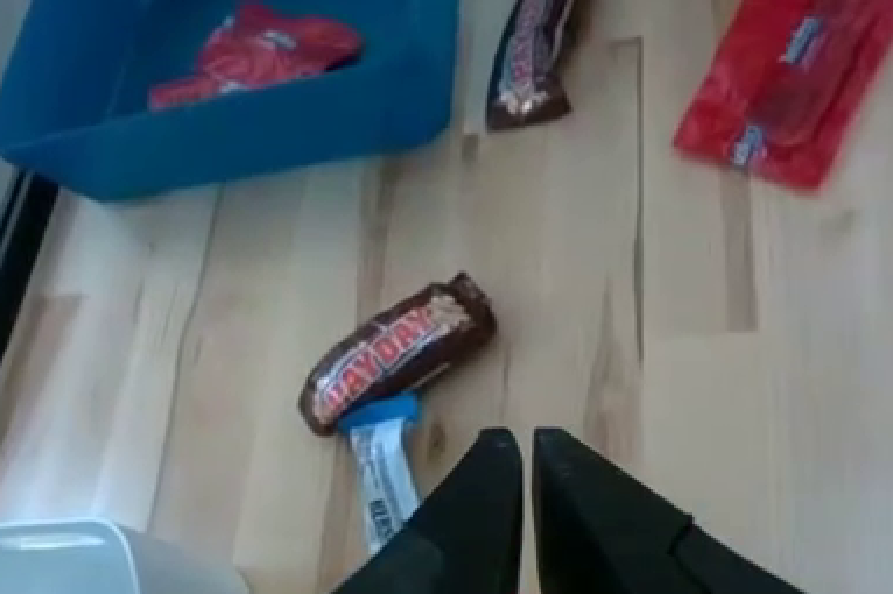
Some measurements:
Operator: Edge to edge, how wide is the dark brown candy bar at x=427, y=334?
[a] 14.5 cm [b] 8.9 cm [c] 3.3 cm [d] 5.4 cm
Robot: c
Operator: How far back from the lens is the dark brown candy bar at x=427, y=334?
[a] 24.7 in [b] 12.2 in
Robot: b
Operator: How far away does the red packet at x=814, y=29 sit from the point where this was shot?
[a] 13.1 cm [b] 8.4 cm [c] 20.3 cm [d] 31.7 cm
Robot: d
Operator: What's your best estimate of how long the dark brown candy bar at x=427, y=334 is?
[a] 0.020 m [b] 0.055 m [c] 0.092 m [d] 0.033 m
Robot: c
